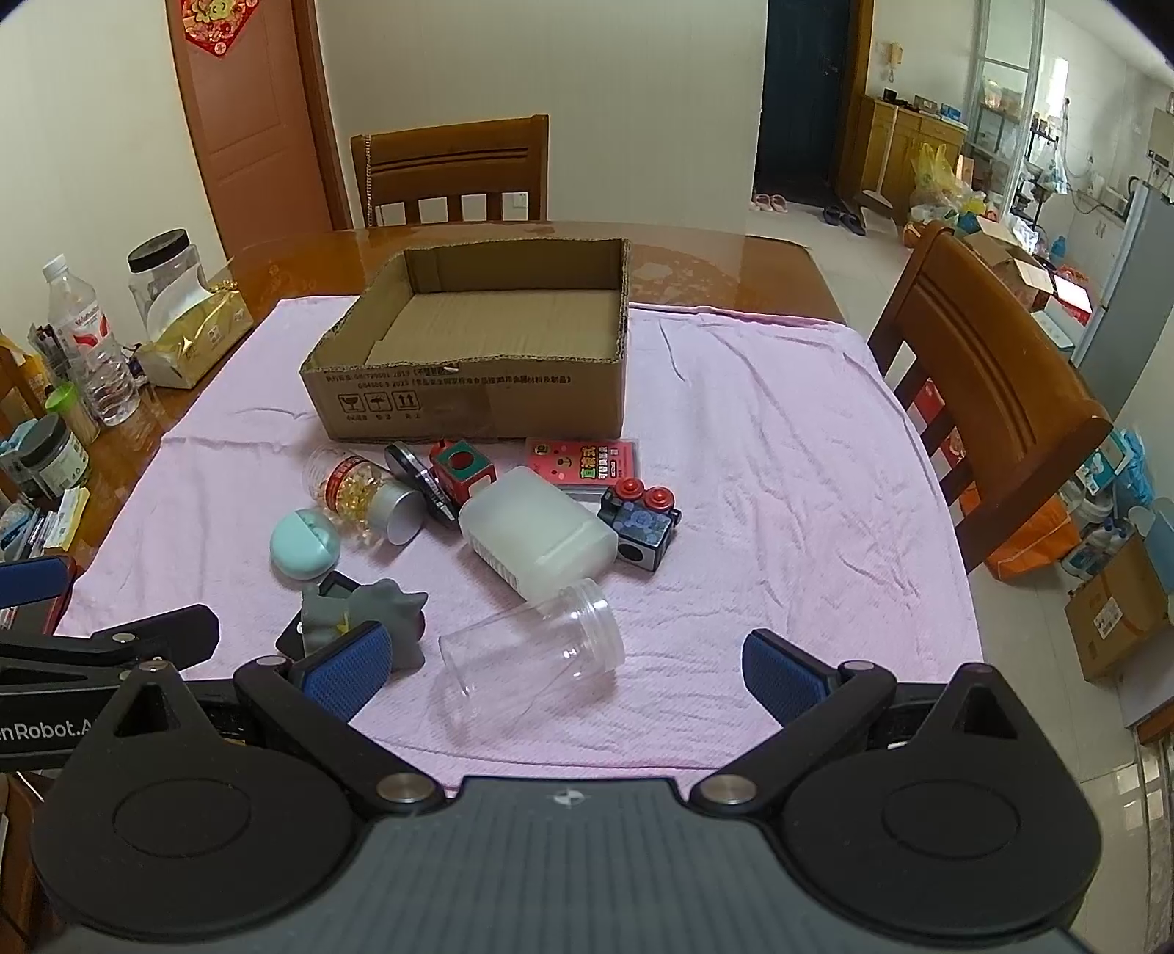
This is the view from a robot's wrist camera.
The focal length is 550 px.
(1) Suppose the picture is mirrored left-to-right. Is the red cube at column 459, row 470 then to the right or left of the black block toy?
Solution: right
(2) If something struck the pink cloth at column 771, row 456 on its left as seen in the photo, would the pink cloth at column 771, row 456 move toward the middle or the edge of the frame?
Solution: the edge
